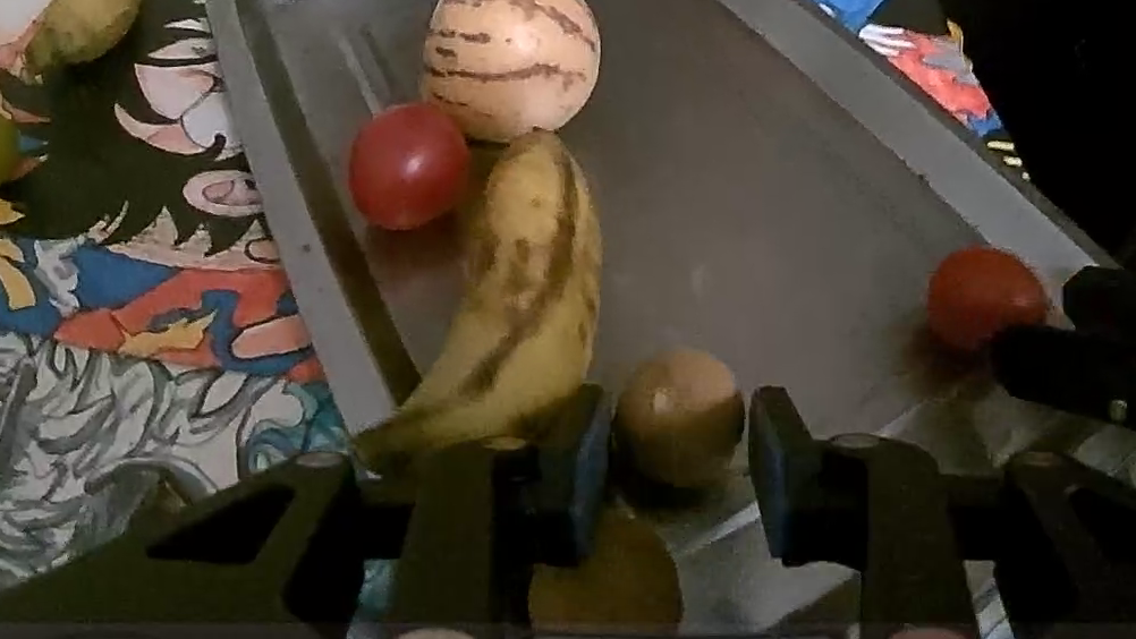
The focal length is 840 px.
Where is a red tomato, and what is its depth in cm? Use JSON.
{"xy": [412, 161], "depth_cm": 19.7}
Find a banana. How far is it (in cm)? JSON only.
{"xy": [525, 325], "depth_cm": 15.5}
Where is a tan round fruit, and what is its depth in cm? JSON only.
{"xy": [513, 39], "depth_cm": 20.9}
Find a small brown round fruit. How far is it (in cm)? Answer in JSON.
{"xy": [683, 401], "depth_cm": 14.9}
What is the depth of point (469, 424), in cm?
13.6
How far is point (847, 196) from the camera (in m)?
0.25
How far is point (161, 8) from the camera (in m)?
0.26
